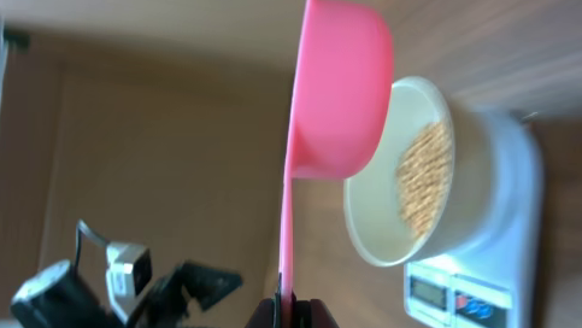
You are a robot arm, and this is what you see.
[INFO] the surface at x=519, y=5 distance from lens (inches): 14.4
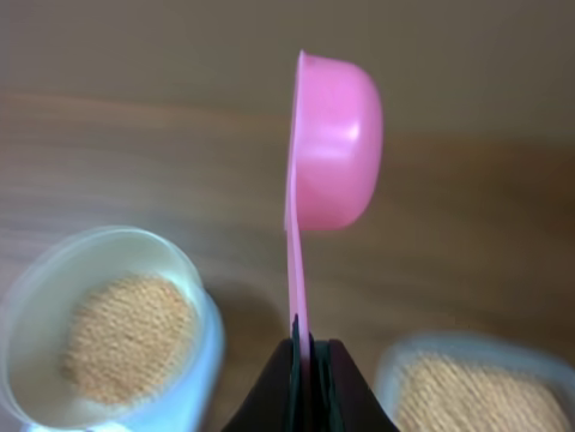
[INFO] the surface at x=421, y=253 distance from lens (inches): 16.6
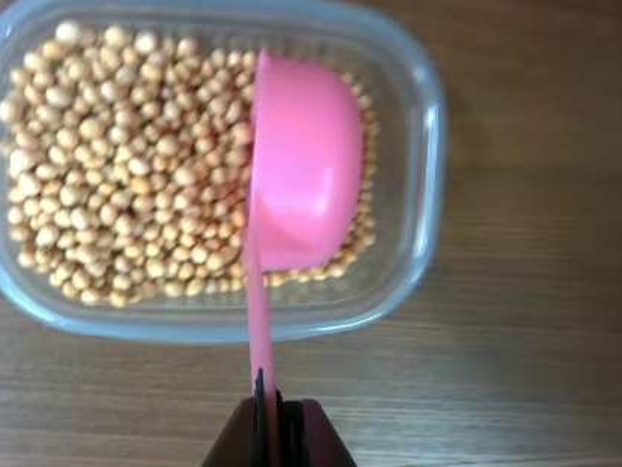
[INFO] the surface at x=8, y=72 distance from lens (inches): 5.8
